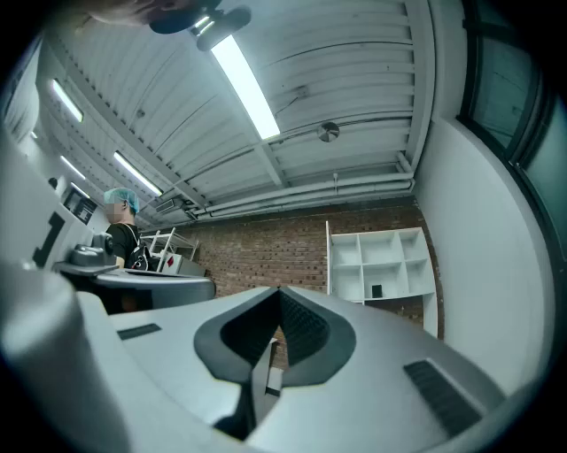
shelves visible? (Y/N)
Y
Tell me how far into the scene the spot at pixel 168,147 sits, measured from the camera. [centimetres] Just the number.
161
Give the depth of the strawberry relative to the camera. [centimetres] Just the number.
no strawberry in this image
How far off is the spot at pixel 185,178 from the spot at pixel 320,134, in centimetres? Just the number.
246
